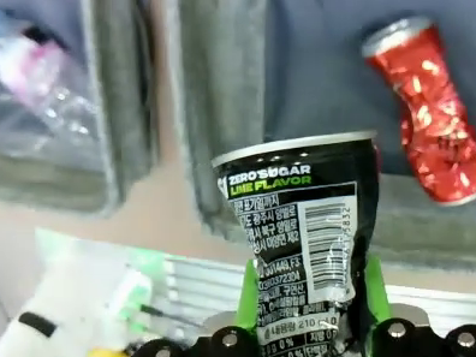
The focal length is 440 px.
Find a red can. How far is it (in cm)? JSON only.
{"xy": [446, 156], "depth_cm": 28.3}
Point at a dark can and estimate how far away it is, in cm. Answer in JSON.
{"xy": [302, 196], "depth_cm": 10.8}
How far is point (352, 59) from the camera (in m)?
0.302
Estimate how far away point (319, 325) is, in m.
0.113
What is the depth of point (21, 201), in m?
0.324
